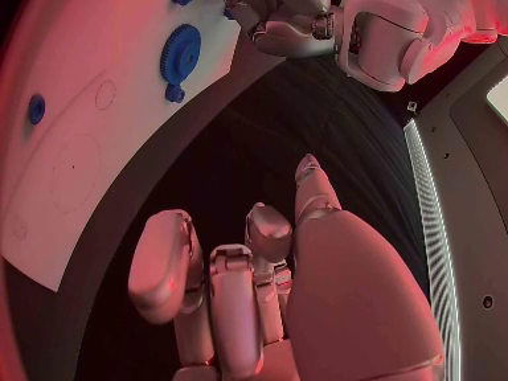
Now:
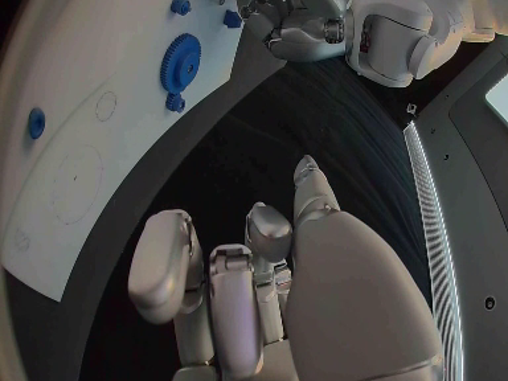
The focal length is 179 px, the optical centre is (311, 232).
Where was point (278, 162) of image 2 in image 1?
[278, 156]
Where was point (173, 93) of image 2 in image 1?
[173, 83]
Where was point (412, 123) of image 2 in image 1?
[412, 121]
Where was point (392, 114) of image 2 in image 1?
[392, 111]
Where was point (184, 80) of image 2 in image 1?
[184, 70]
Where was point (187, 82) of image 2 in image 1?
[186, 73]
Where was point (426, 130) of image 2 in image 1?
[427, 128]
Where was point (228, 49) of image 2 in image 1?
[228, 41]
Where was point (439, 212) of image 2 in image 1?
[439, 211]
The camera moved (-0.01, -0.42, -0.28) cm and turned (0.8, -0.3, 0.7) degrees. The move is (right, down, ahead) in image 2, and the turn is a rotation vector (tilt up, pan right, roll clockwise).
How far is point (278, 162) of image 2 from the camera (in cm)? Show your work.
Same point in image 1: (278, 156)
Lens distortion: too large to triangulate
Depth by eye ≈ 80.0 cm
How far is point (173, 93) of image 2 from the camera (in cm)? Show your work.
Same point in image 1: (173, 83)
Lens distortion: too large to triangulate
Depth by eye ≈ 15.7 cm
